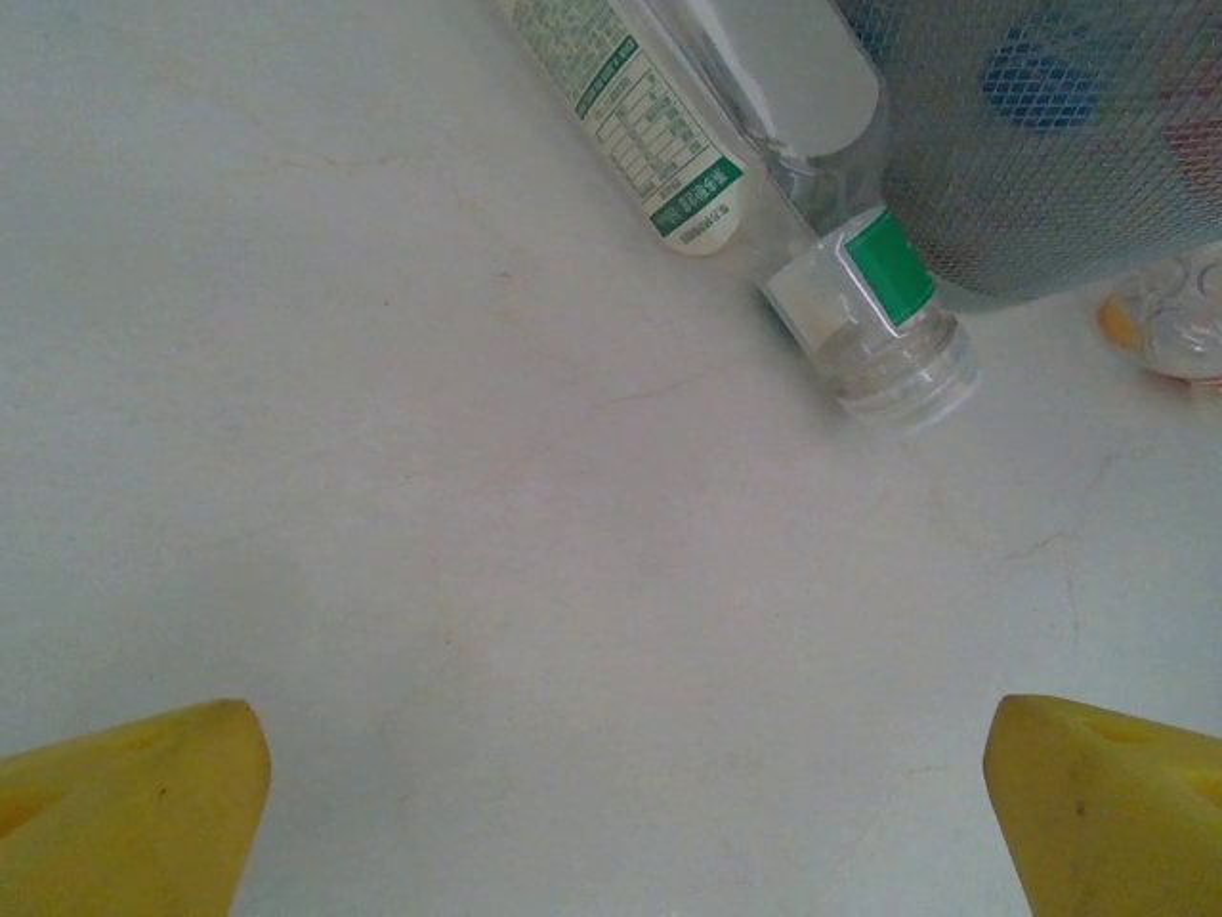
(1) how long the green label at 888,266 is?
Solution: ~2.6cm.
(2) Calculate the distance from the white label at 684,180 to the green label at 888,266.
Solution: ~6.0cm.
